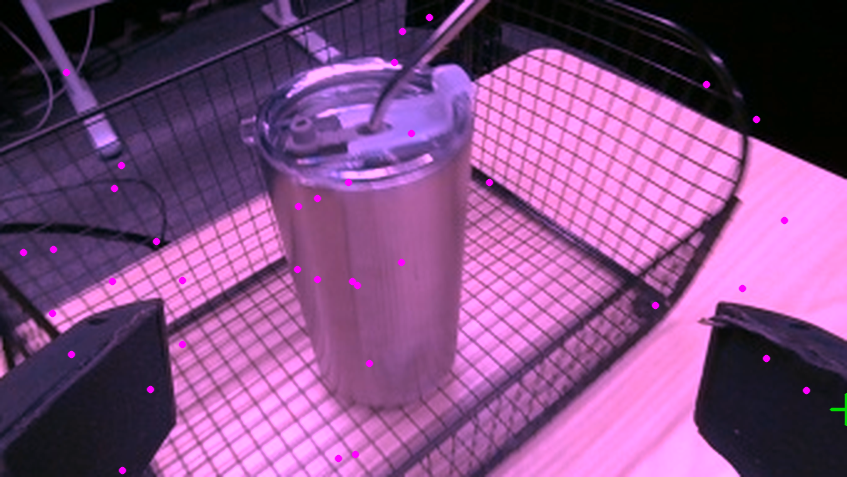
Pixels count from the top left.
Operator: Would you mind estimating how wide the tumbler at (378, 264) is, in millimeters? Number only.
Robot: 77
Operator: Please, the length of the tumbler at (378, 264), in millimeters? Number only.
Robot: 177
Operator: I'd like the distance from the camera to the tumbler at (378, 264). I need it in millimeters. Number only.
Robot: 217
